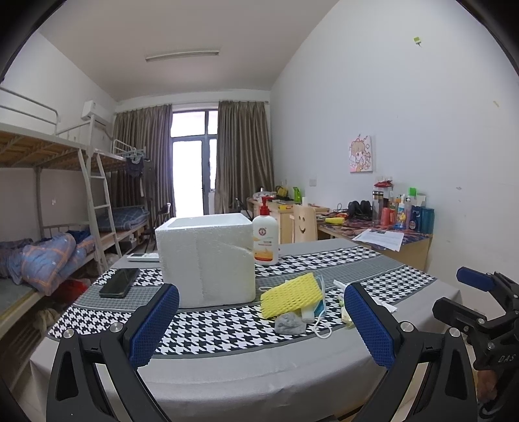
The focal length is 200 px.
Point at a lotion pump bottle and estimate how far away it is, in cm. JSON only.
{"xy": [265, 235], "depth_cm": 55.1}
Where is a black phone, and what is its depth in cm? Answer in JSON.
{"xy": [119, 282], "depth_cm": 39.6}
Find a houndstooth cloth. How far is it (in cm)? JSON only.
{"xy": [208, 331], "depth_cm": 28.8}
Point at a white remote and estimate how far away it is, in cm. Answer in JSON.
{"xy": [143, 257], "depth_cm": 57.2}
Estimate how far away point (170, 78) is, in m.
2.607
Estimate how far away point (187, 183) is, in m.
3.683
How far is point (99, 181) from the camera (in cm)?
273.3
